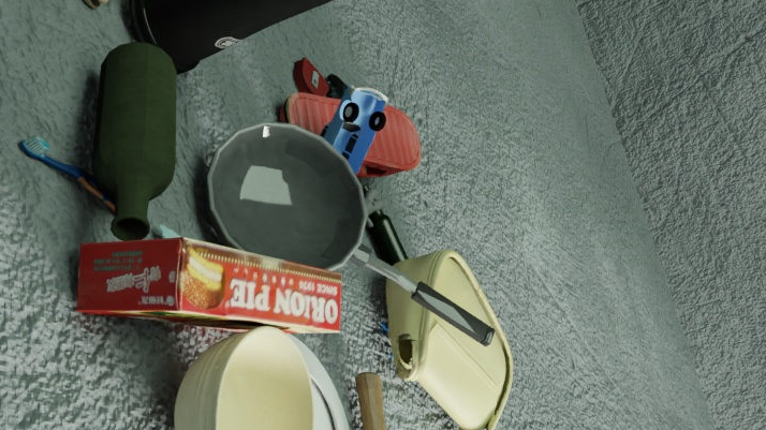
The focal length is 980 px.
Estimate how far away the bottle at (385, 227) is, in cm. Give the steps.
Opposite edges: (362, 180), (400, 262)
Actual size ≈ 11.9 cm
Size in the image = √((400 − 362)² + (262 − 180)²) = 90 px
Depth = focal length × actual size ÷ size in the image = 980 × 11.9 ÷ 90 = 129.6 cm
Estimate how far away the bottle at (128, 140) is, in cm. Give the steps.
Opposite edges: (135, 41), (131, 239)
Actual size ≈ 17.4 cm
Size in the image = √((135 − 131)² + (239 − 41)²) = 198 px
Depth = focal length × actual size ÷ size in the image = 980 × 17.4 ÷ 198 = 86.1 cm
